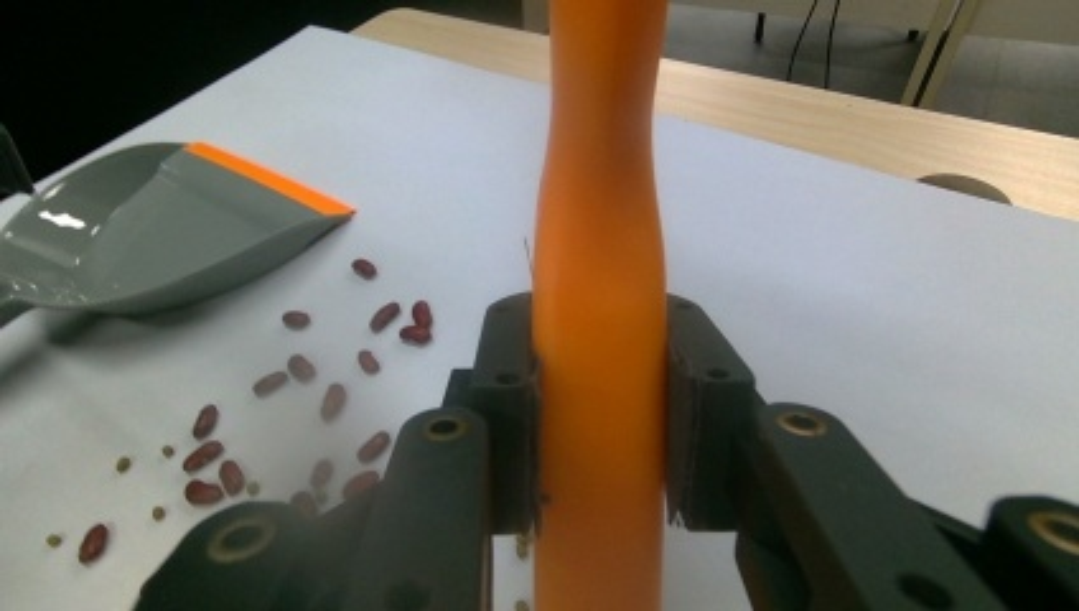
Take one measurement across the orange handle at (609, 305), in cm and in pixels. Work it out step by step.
Real size ≈ 2.0 cm
Edges: (535, 305), (665, 305)
Size in the image = 665 - 535 = 130 px
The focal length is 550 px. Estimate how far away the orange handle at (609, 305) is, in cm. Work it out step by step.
Depth = focal length * real size / size in the image = 550 * 2.0 / 130 = 8.5 cm
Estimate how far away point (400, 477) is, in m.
0.062
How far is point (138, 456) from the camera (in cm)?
24.0
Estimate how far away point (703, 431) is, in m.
0.076
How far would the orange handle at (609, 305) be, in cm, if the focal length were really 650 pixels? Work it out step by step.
Depth = focal length * real size / size in the image = 650 * 2.0 / 130 = 10.0 cm
